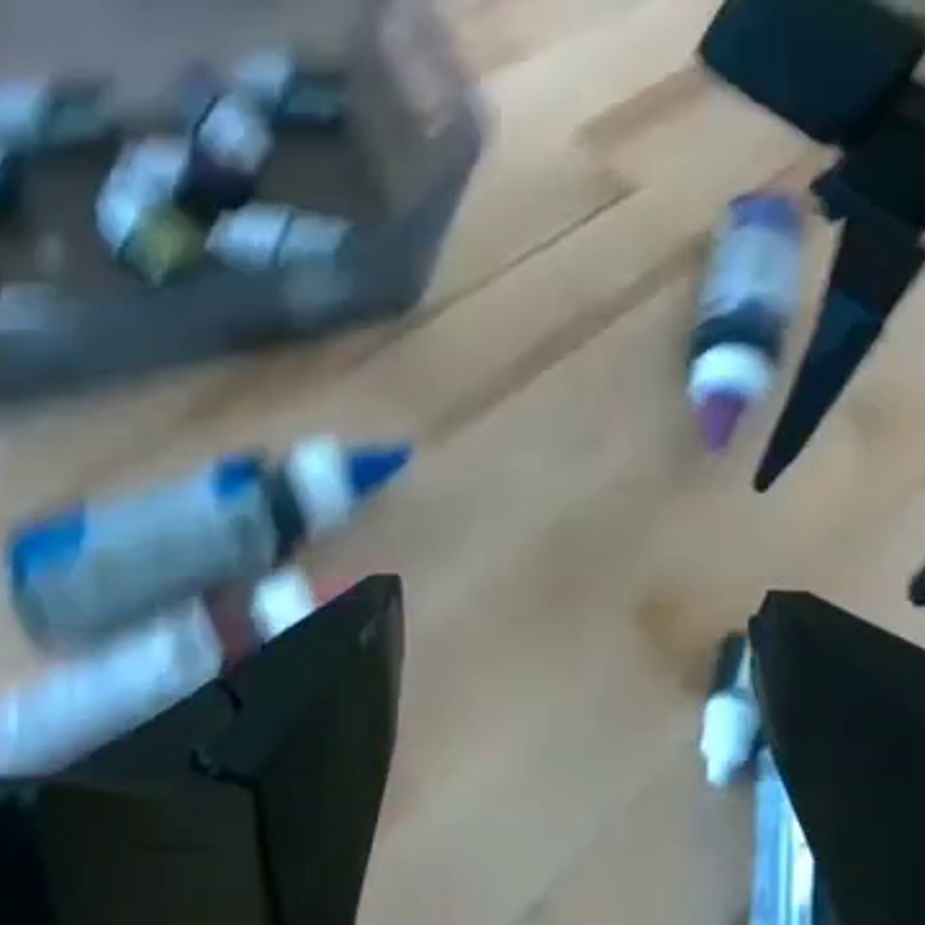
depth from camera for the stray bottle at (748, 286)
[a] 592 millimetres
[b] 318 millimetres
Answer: b
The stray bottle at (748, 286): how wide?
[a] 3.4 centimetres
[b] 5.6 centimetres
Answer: a
